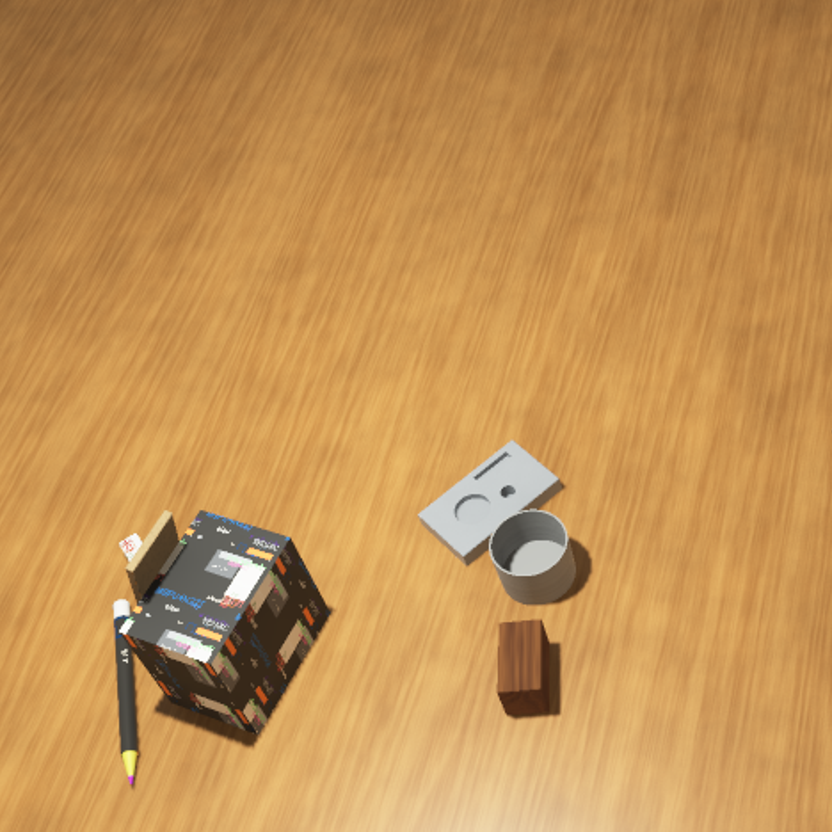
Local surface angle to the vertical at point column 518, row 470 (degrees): 90°
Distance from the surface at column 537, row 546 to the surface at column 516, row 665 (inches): 4 in
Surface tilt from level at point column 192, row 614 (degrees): 0°
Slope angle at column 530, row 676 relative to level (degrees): 2°
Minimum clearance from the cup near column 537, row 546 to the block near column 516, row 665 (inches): 1 in
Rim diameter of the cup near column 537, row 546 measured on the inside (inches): 2 in
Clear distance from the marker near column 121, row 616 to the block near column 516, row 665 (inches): 9 in
